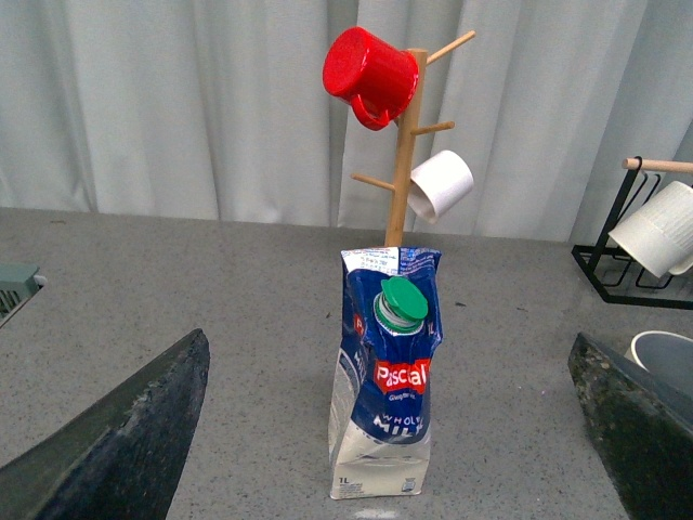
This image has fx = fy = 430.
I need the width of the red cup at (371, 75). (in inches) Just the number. 3.7
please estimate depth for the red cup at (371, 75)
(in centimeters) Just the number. 40.3
